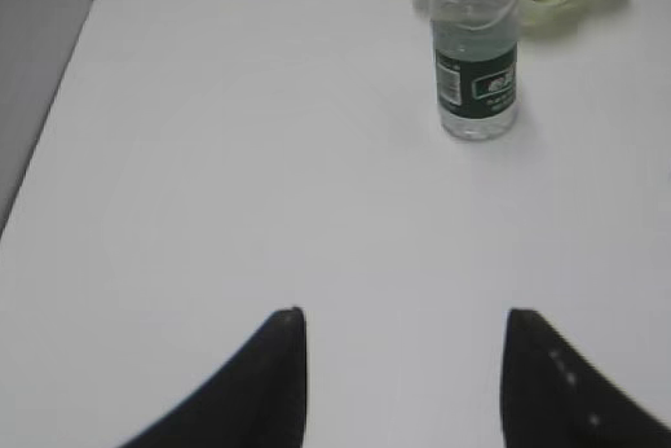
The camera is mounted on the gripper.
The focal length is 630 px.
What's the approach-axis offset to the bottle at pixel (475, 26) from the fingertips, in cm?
about 31.5 centimeters
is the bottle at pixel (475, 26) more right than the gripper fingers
yes
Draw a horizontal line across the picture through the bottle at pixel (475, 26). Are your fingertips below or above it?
below
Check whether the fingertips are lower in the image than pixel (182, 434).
no
